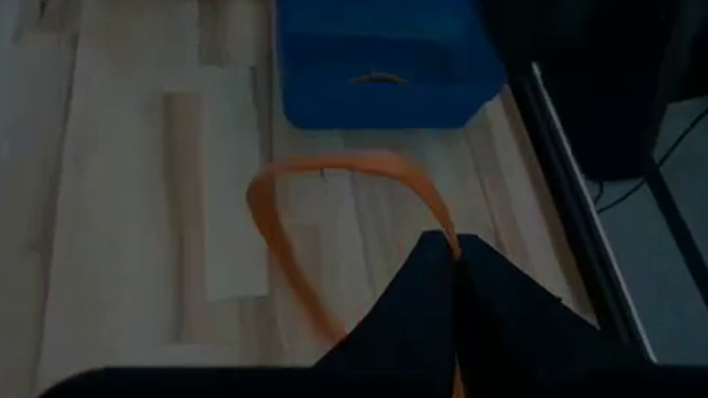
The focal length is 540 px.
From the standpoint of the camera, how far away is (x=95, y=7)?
47.1cm

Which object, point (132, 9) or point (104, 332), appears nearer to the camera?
point (104, 332)

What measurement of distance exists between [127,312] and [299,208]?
0.436 ft

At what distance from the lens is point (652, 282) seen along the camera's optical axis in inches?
56.79

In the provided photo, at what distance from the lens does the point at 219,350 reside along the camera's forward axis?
36.0 centimetres

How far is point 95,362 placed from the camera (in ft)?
1.127

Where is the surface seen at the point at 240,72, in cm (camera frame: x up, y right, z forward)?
(10.9, -9.6, 46.8)

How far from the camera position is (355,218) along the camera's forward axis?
16.69 inches

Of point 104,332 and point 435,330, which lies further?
point 104,332

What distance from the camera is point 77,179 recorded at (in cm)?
39.5

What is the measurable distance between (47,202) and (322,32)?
268 mm

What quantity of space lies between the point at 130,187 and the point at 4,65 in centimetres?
14.3

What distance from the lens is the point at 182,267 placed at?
38.0 centimetres

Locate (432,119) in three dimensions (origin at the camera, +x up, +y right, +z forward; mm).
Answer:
(70, 69, 466)

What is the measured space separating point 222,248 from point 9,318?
0.128 metres

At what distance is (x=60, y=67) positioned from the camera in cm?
43.5

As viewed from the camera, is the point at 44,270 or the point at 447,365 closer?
the point at 447,365
